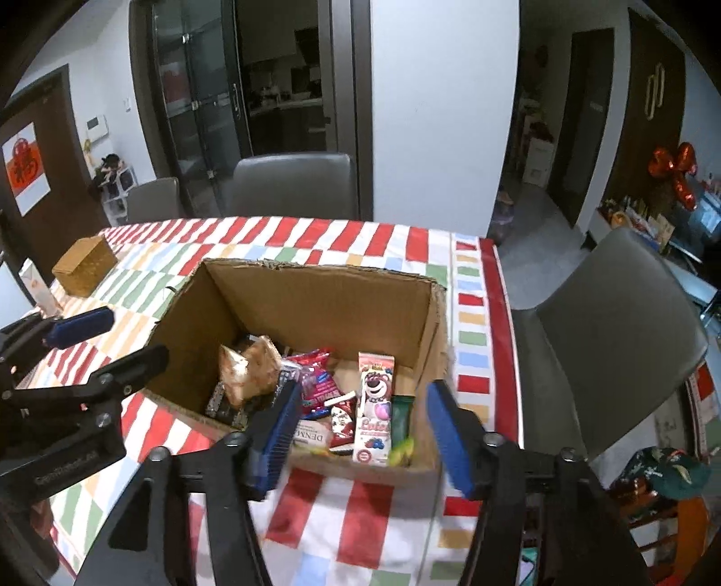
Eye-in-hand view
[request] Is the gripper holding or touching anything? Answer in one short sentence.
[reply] No, the gripper's fingers are open and aren't holding anything.
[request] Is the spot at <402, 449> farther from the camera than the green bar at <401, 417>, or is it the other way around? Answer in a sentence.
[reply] The green bar is deeper.
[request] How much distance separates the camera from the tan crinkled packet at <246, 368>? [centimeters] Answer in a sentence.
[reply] It's roughly 25.4 centimeters from the lens.
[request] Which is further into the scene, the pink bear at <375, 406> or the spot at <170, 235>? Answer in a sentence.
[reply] The spot at <170, 235> lies farther out.
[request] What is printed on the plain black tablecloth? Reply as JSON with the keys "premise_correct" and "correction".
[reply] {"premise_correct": false, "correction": "The tablecloth isn't plain black; it has colourful stripes and blocks in red, white, green, blue and orange."}
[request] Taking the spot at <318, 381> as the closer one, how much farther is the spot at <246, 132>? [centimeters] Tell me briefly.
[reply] 94.0 centimeters.
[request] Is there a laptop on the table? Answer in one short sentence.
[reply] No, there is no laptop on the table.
